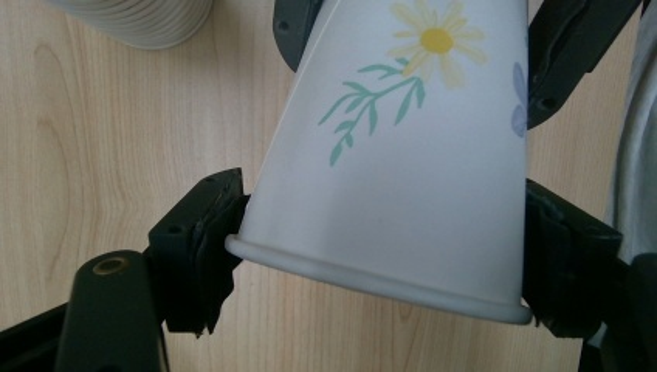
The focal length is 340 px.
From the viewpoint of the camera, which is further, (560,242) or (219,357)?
(219,357)

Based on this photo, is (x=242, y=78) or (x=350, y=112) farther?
(x=242, y=78)

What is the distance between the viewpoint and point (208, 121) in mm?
198

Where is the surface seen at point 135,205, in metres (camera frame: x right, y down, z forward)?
(-0.116, 0.012, 0.202)

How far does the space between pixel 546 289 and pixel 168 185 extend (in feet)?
0.641

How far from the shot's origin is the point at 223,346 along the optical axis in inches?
8.50

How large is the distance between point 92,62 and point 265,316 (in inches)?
7.21

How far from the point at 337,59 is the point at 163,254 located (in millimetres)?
49

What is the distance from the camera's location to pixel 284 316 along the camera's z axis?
21.5cm

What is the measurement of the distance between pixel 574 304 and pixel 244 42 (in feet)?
0.628

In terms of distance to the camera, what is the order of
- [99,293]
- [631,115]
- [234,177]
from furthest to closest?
[631,115]
[234,177]
[99,293]

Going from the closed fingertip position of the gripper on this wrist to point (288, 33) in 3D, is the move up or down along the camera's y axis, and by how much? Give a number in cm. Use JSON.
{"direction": "up", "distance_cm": 4.6}

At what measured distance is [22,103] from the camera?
0.630 feet

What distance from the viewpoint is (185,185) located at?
20.2cm

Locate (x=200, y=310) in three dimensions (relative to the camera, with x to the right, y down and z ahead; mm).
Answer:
(-25, 25, 67)

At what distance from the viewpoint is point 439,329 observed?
22.1cm

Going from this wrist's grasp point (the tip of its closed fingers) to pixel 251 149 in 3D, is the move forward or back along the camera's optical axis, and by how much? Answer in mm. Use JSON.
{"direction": "forward", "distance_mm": 88}

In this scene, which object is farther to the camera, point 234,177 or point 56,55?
point 56,55

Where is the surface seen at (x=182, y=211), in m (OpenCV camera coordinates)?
(-0.031, 0.006, 0.071)

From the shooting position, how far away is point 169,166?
200 mm

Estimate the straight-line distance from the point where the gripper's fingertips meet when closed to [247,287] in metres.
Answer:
0.130

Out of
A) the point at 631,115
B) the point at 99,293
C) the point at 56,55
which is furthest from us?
the point at 631,115

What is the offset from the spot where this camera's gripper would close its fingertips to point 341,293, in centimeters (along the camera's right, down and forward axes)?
(-0.1, 6.3, 10.2)

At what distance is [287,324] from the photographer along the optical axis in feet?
0.708

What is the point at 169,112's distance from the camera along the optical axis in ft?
0.643

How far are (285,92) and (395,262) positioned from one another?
0.538 feet

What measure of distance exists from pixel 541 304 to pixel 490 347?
0.191m
